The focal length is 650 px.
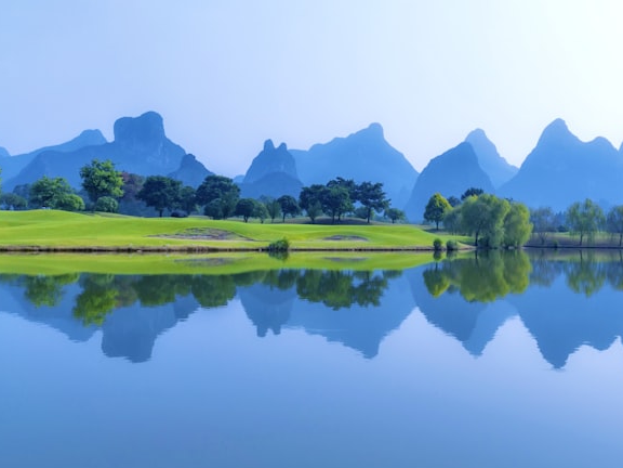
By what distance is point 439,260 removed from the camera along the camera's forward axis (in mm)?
79681

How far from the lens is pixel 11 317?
24.8m

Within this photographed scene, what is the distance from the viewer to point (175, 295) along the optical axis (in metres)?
33.3

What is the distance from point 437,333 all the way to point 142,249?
5626cm

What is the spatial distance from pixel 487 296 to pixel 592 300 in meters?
5.82

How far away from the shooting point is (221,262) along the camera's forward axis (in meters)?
62.2

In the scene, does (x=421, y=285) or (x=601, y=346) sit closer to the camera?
(x=601, y=346)

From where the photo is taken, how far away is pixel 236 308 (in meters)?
29.6

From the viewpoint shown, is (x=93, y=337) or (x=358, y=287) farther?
(x=358, y=287)

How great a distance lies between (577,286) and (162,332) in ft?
111

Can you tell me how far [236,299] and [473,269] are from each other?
3566 centimetres

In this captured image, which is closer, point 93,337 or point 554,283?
point 93,337

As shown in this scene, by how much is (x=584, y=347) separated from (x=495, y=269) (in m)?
41.3

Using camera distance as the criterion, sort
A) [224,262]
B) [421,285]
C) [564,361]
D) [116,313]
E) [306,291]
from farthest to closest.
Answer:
[224,262]
[421,285]
[306,291]
[116,313]
[564,361]

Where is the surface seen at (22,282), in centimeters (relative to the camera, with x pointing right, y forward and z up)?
(-1696, 3752, -283)

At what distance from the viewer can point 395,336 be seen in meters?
24.0

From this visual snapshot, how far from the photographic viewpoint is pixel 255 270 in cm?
5273

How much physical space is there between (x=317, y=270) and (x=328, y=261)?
14928 mm

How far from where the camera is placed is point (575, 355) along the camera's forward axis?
21298mm

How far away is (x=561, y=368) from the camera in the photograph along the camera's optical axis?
19.3m

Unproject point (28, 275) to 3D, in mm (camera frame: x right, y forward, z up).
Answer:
(-18482, 41816, -2733)

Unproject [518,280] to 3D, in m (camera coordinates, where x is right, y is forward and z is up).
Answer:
(15.92, 50.41, -3.53)

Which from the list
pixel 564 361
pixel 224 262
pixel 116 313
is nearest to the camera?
pixel 564 361
